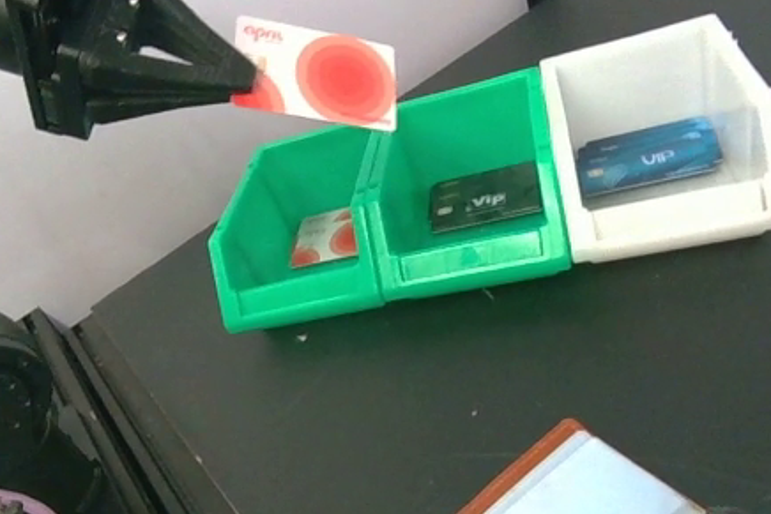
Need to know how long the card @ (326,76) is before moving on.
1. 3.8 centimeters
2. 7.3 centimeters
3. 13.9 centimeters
2.
